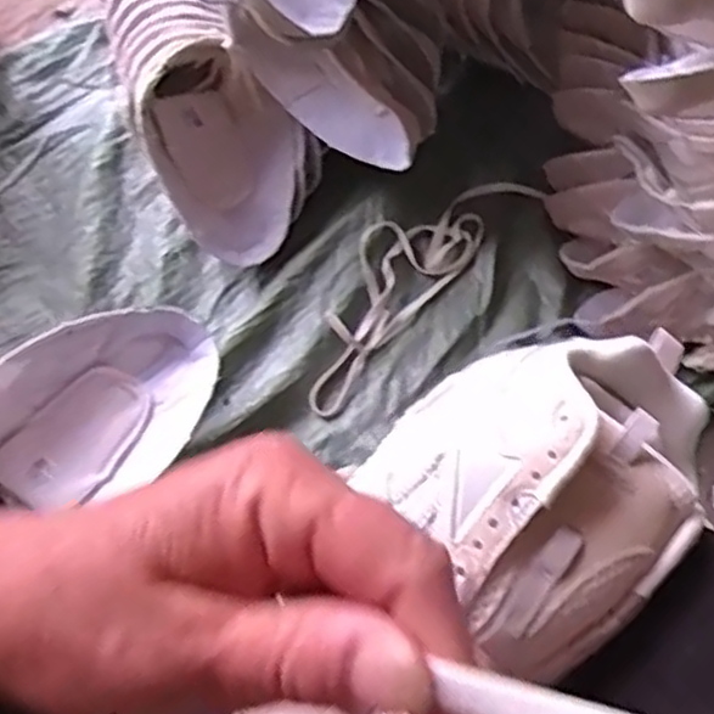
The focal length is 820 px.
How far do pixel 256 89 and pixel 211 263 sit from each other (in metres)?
0.190

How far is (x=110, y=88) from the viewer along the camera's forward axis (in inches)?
40.14

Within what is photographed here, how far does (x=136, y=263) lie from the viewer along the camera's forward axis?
35.66 inches

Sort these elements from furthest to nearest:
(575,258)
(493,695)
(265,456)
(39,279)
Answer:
(39,279), (575,258), (265,456), (493,695)

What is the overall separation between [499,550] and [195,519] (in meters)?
0.169

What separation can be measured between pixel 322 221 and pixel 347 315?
0.132m

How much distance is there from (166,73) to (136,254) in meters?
0.191

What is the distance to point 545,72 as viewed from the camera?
92.1 centimetres

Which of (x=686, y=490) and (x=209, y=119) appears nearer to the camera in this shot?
(x=686, y=490)

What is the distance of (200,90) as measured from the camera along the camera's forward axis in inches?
35.07

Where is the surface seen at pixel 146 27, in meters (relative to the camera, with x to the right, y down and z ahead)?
(-0.227, -0.366, 0.939)

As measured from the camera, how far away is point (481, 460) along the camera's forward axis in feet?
1.121

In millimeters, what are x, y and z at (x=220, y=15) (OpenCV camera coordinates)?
(-134, -348, 847)

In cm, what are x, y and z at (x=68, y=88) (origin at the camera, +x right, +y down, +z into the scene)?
(-32.8, -31.6, 101.1)

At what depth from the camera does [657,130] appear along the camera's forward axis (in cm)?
65.8

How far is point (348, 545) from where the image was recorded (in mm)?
183

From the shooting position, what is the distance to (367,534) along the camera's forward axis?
183 mm

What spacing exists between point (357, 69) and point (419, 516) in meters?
0.593

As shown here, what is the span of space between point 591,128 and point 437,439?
2.117 feet

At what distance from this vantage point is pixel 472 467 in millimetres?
342

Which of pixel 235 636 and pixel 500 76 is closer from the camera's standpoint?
pixel 235 636

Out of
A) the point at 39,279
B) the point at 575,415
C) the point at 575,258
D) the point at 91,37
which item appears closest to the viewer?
the point at 575,415

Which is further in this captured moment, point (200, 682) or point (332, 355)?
point (332, 355)
